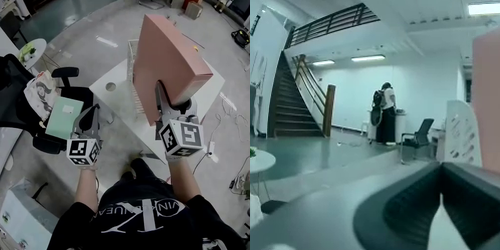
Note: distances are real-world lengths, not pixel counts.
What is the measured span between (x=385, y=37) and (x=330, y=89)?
183.3cm

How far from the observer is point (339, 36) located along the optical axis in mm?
3916

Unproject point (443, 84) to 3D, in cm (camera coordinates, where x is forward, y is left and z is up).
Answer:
(326.4, -158.3, 93.2)

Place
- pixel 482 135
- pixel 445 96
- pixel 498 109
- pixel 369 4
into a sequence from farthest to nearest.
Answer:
pixel 445 96 → pixel 369 4 → pixel 482 135 → pixel 498 109

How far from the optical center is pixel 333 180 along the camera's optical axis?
84.06 inches

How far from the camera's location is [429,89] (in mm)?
3457

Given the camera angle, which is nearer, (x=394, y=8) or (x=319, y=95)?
(x=394, y=8)

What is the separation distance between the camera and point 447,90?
321.8 cm

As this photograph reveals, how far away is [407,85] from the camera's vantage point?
12.400ft

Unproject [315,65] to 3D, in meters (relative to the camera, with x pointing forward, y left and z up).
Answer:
(5.828, 2.382, 2.125)

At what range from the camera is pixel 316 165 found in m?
2.21

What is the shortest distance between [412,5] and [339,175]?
2803mm

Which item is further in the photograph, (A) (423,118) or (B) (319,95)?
(B) (319,95)

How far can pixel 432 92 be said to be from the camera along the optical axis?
3.42 m

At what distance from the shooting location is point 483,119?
23.9cm

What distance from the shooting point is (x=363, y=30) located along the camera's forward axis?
11.073 feet

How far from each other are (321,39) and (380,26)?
227.8 cm

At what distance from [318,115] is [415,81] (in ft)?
9.39

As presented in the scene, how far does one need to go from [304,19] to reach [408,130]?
248.50 inches

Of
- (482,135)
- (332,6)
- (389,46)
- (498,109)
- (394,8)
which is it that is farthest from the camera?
(332,6)

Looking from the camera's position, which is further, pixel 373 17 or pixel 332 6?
pixel 332 6

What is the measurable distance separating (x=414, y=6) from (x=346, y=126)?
12.654 feet

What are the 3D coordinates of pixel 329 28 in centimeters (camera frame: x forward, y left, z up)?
(438.2, 161.9, 285.4)
